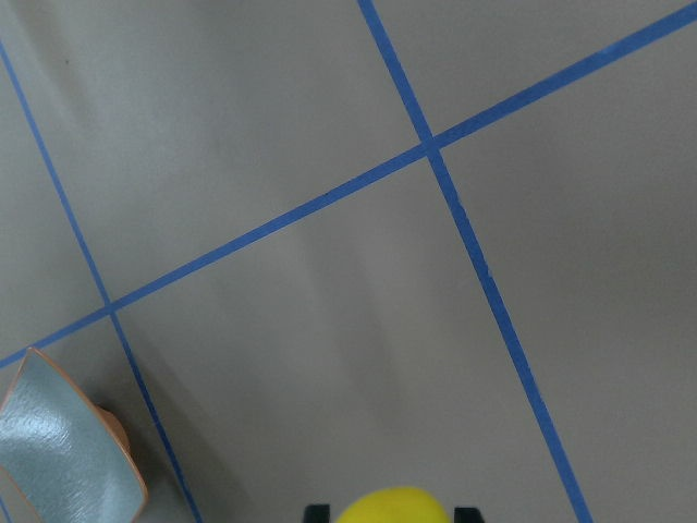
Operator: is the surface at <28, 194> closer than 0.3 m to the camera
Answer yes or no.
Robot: No.
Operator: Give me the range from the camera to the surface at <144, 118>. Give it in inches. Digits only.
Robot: 19.0
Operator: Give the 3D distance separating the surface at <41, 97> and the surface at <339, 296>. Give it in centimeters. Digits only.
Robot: 40.1
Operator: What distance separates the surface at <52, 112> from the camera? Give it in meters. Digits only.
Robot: 0.537
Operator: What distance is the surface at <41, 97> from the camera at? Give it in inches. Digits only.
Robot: 21.3
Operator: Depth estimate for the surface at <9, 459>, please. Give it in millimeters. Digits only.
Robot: 587
